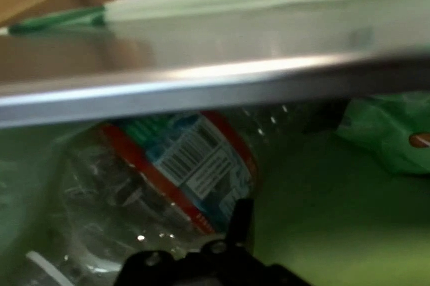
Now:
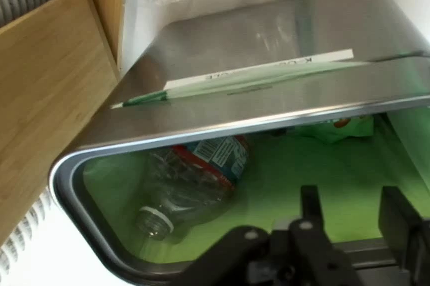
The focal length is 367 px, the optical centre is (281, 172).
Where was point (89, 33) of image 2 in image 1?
out of view
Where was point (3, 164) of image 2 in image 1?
out of view
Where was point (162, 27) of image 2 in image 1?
out of view
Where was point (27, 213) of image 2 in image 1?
out of view
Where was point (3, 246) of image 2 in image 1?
out of view
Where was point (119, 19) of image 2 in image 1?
out of view
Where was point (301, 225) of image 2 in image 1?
on the gripper
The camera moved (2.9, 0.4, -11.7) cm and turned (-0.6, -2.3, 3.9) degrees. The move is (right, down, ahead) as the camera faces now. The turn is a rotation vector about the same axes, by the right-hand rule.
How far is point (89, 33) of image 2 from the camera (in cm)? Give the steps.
In image 1: out of view, so can't triangulate
Estimated depth ≈ 31.3 cm
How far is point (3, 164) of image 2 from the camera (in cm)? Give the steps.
In image 1: out of view, so can't triangulate
Estimated depth ≈ 21.4 cm
